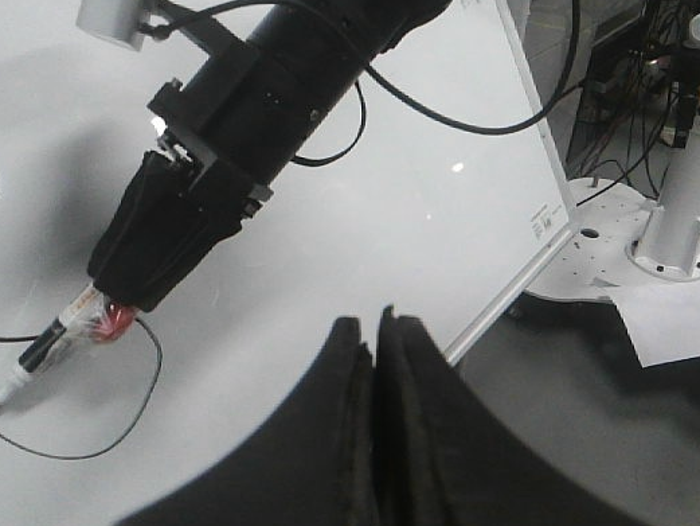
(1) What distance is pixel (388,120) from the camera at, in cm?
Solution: 57.6 cm.
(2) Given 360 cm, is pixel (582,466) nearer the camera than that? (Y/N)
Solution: Y.
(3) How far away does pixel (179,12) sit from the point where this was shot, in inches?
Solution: 12.2 in.
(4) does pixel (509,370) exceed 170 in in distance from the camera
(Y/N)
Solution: N.
